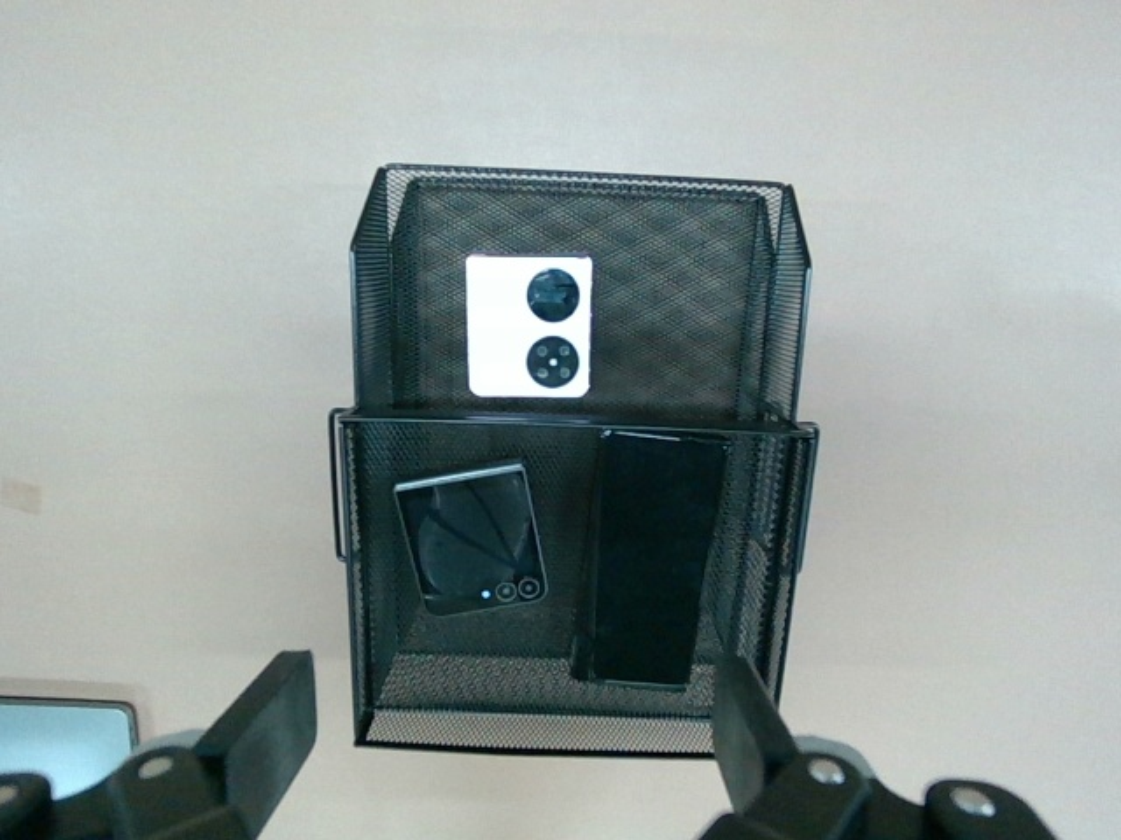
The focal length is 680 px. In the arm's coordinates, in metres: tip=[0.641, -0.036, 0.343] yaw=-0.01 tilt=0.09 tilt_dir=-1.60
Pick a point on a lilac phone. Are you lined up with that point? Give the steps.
Lilac phone: at (529, 326)
Going straight down, the gripper lands at: (541, 452)
Offset right in the image ≈ -0.007 m
Offset up in the image ≈ 0.067 m
Image right, in the arm's axes = (cos(yaw), sin(yaw)) = (cos(-0.01), sin(-0.01)) = (1.000, -0.010)
Image up, in the arm's axes = (-sin(yaw), cos(yaw)) = (0.010, 1.000)
Move = offset right · image right + offset up · image up = -0.007 · (1.000, -0.010) + 0.067 · (0.010, 1.000) = (-0.006, 0.067) m
Target = tip + move = (0.641, -0.036) + (-0.006, 0.067) = (0.635, 0.031) m
Length of the move = √((-0.006)² + 0.067²) = 0.067 m
Lined up (within 0.02 m)? 0.067 ≥ 0.02, so no
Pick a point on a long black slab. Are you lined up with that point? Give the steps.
Long black slab: at (652, 557)
Going straight down, the gripper lands at: (541, 452)
Offset right in the image ≈ 0.063 m
Offset up in the image ≈ -0.066 m
Image right, in the arm's axes = (cos(yaw), sin(yaw)) = (cos(-0.01), sin(-0.01)) = (1.000, -0.010)
Image up, in the arm's axes = (-sin(yaw), cos(yaw)) = (0.010, 1.000)
Move = offset right · image right + offset up · image up = 0.063 · (1.000, -0.010) + (-0.066) · (0.010, 1.000) = (0.062, -0.067) m
Target = tip + move = (0.641, -0.036) + (0.062, -0.067) = (0.703, -0.103) m
Length of the move = √(0.062² + (-0.067)²) = 0.091 m
Lined up (within 0.02 m)? 0.091 ≥ 0.02, so no
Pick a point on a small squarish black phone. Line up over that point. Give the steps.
Small squarish black phone: at (470, 538)
Going straight down, the gripper lands at: (541, 452)
Offset right in the image ≈ -0.041 m
Offset up in the image ≈ -0.046 m
Image right, in the arm's axes = (cos(yaw), sin(yaw)) = (cos(-0.01), sin(-0.01)) = (1.000, -0.010)
Image up, in the arm's axes = (-sin(yaw), cos(yaw)) = (0.010, 1.000)
Move = offset right · image right + offset up · image up = -0.041 · (1.000, -0.010) + (-0.046) · (0.010, 1.000) = (-0.041, -0.046) m
Target = tip + move = (0.641, -0.036) + (-0.041, -0.046) = (0.600, -0.082) m
Length of the move = √((-0.041)² + (-0.046)²) = 0.062 m
Already lined up (within 0.02 m)? 0.062 ≥ 0.02, so no
